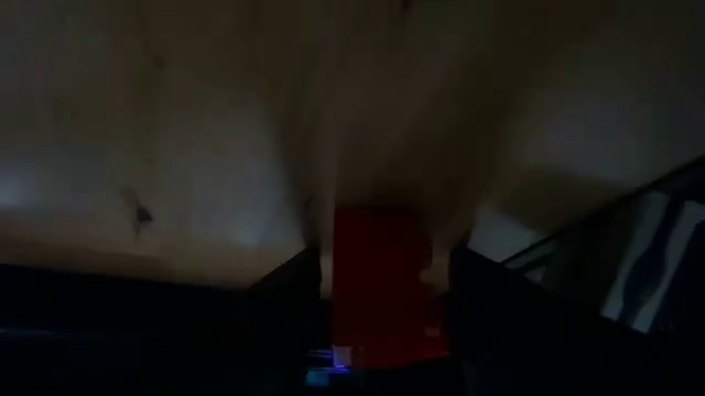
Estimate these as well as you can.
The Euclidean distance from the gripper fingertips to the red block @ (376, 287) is 3.1 centimeters.
